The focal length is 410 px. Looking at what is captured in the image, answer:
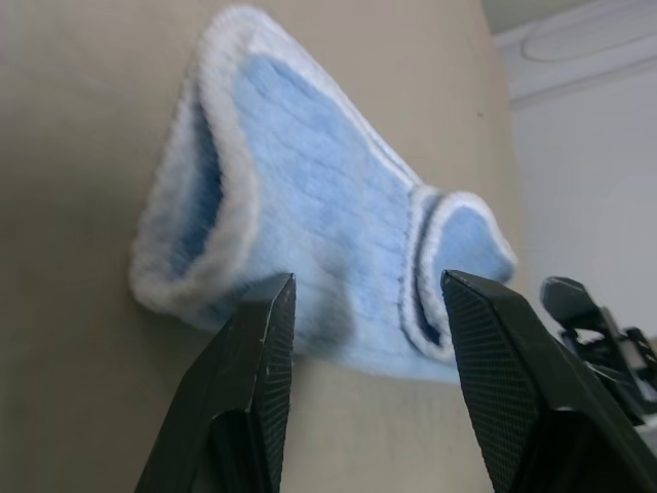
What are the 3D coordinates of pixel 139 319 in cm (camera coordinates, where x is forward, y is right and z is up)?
(9.0, -4.3, -1.6)

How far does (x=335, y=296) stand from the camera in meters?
0.136

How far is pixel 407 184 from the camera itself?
216 millimetres

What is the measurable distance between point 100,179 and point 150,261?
2.1cm

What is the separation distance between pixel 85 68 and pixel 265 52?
53mm

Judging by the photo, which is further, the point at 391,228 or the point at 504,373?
the point at 391,228

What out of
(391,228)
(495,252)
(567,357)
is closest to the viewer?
(567,357)

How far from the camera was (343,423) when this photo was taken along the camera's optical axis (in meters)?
0.160

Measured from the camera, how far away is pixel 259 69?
121 millimetres

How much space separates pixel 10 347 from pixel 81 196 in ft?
0.106

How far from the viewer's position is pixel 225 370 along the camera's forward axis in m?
0.066

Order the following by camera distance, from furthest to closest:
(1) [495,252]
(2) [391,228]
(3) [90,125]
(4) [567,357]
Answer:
1. (1) [495,252]
2. (2) [391,228]
3. (3) [90,125]
4. (4) [567,357]

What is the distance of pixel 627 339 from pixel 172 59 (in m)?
0.307

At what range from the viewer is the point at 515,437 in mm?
65

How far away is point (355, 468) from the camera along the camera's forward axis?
167 millimetres

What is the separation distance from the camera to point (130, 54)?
0.099m

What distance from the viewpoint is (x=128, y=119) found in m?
0.096

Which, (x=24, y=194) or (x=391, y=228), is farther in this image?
(x=391, y=228)

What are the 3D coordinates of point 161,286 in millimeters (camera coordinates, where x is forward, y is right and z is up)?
(90, -37, -9)

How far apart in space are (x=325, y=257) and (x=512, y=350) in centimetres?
7.5

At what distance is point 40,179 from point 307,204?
2.83 inches

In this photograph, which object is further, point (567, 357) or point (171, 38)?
point (171, 38)

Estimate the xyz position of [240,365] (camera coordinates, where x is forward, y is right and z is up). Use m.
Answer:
(0.067, -0.015, -0.019)
